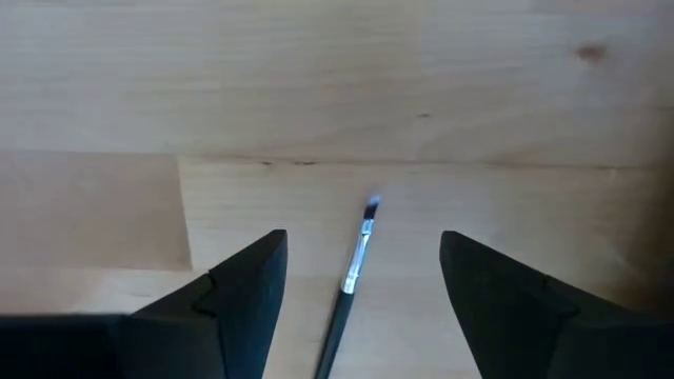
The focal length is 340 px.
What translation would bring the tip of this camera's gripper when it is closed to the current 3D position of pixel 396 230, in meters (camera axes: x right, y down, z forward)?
(0.012, -0.003, 0.018)

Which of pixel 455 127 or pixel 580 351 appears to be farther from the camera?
pixel 455 127

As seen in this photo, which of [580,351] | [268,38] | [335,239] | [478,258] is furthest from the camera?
[335,239]

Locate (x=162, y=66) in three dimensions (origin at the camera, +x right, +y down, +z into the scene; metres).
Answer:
(-0.055, -0.038, 0.108)

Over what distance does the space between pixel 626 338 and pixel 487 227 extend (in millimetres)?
81

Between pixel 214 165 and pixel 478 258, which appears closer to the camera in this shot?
pixel 478 258

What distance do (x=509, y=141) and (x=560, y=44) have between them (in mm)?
32

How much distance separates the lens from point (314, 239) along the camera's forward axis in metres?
0.129

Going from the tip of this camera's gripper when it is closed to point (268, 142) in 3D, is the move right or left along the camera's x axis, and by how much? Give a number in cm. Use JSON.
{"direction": "left", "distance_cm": 3.3}

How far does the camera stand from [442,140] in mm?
115

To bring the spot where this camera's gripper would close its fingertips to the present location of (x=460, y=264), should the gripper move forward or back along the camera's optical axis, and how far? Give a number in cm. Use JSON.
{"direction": "back", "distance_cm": 1.7}

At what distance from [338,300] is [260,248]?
6.0 cm

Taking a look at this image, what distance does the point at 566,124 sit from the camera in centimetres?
11.2

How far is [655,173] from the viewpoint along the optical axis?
0.117 m

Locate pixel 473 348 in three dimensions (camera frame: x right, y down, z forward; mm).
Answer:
(36, 42, 88)

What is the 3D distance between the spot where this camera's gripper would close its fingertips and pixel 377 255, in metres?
0.024

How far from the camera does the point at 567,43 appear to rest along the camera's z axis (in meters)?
0.103

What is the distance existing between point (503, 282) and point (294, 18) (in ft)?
0.299

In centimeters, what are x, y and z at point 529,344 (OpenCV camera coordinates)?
(3.8, 3.1, 6.6)

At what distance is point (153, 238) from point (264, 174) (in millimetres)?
52

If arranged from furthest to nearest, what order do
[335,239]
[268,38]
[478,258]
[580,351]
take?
[335,239] > [268,38] > [478,258] > [580,351]

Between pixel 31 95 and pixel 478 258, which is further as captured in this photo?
pixel 31 95

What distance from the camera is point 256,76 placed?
0.357ft

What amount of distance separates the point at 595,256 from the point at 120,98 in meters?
0.179

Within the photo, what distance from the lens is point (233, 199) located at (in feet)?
0.407

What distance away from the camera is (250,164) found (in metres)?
0.119

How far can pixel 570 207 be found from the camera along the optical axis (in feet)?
0.400
